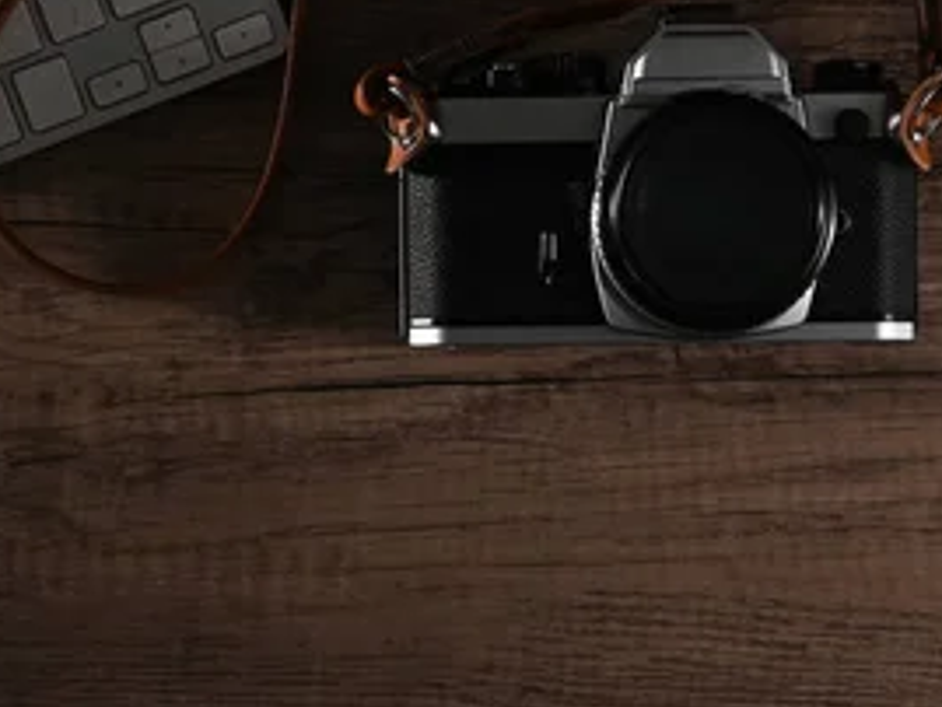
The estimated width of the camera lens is 6 centimetres.
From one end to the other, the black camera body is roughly 14 centimetres.
